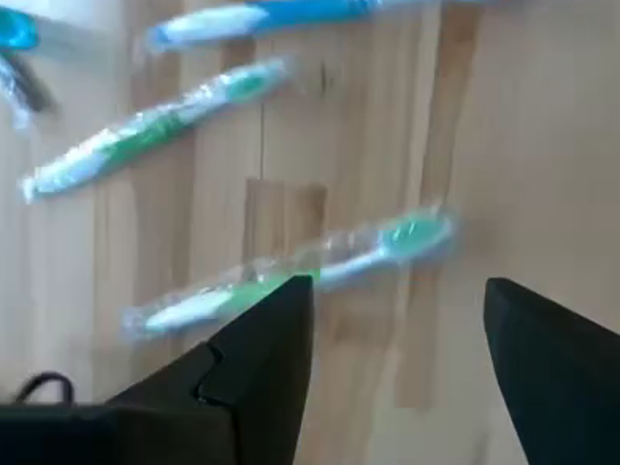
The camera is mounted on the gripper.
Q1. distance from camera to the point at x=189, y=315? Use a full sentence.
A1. The camera is separated from the point at x=189, y=315 by 0.28 m.

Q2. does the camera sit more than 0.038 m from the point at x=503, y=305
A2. yes

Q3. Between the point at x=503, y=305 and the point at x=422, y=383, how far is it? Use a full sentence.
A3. The direct distance between the point at x=422, y=383 and the point at x=503, y=305 works out to 0.16 m.

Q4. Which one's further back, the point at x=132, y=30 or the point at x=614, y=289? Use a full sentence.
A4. Between the point at x=132, y=30 and the point at x=614, y=289, the one lying at greater depth is the point at x=132, y=30.

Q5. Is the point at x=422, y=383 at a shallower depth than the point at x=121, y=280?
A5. yes

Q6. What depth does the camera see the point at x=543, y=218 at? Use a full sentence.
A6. The distance between the lens and the point at x=543, y=218 is 0.20 m.

